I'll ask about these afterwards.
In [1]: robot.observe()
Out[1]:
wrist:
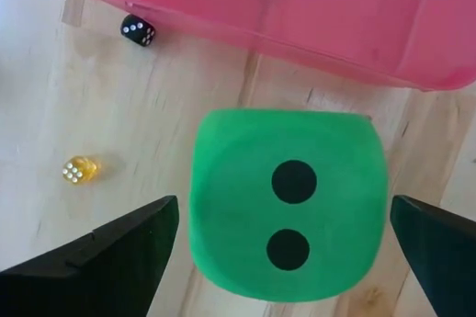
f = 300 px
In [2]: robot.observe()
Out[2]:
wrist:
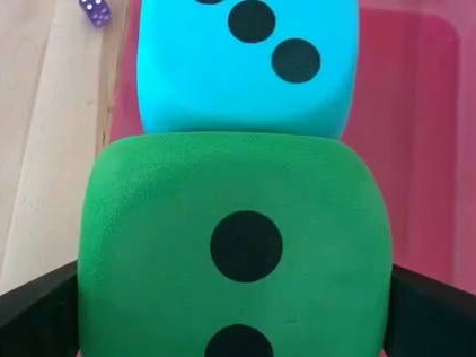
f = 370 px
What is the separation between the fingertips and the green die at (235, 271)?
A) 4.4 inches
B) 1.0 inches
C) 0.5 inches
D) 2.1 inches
B
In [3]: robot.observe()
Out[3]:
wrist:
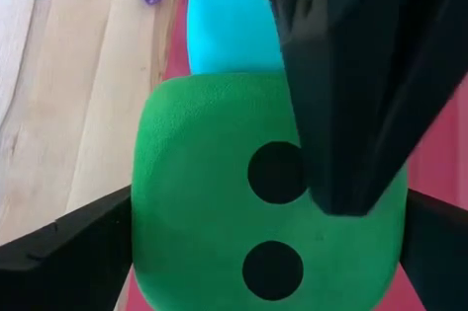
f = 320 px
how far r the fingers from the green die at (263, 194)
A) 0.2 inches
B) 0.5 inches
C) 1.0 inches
C
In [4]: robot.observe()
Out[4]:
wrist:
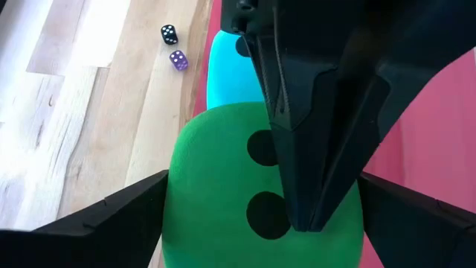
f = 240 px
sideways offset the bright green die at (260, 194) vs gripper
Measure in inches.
0.1 inches left
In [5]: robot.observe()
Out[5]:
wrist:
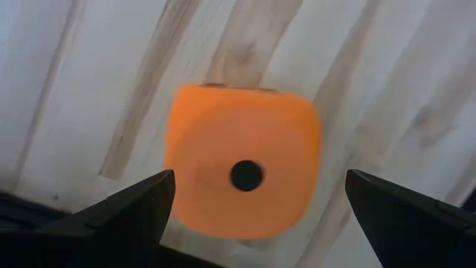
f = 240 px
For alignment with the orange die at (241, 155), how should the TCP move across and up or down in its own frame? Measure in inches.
0.4 inches left, 0.2 inches up
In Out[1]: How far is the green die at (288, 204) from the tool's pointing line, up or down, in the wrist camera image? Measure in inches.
0.1 inches up
